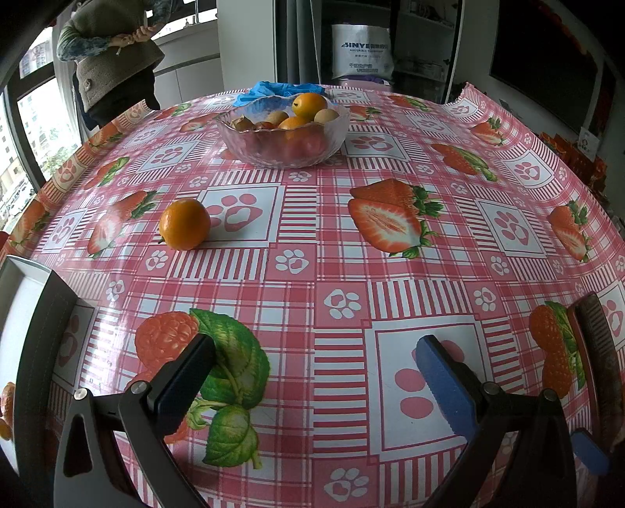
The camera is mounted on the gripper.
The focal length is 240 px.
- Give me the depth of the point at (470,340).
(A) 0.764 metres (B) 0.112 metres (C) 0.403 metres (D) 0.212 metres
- (B)
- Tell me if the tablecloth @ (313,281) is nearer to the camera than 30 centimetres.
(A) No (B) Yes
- (B)
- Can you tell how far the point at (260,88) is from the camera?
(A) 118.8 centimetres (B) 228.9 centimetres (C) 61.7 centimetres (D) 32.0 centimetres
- (D)
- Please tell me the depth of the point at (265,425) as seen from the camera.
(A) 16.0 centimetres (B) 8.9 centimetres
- (B)
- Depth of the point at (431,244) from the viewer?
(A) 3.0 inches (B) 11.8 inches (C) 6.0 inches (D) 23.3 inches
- (C)
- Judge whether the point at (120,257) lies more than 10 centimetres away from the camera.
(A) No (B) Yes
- (B)
